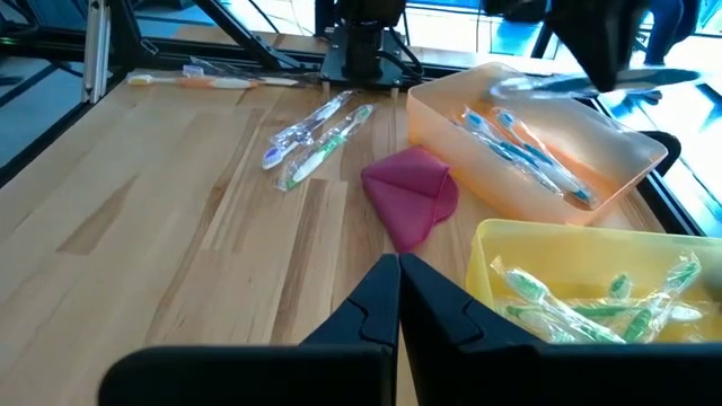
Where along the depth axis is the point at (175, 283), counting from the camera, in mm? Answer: Looks like 315 mm.
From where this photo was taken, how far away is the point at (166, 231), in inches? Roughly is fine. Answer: About 14 in.
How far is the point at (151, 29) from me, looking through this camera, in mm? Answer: The point at (151, 29) sits about 591 mm away.
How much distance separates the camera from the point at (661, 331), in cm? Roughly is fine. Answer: Somewhere near 30 cm.
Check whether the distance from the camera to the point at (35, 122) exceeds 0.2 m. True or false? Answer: True
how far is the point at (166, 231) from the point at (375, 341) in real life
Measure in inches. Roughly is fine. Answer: About 14 in apart.
